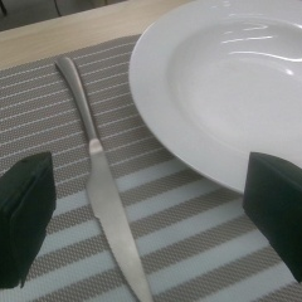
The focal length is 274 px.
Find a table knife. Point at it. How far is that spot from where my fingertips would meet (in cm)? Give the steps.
Where the fingertips would meet: pixel (146, 169), depth ~ 11.4 cm
Table knife: pixel (104, 189), depth ~ 19.4 cm
Ahead = object depth - fingertip depth = 19.4 - 11.4 = 8.0 cm
Right of the fingertips ~ -2.3 cm
Down from the fingertips ~ 2.0 cm
Distance = sqrt(ahead**2 + right**2 + down**2) = sqrt(8.0**2 + (-2.3)**2 + 2.0**2) = 8.6 cm
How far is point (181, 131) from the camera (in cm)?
18.6
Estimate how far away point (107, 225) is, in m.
0.181
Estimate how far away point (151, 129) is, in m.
0.183
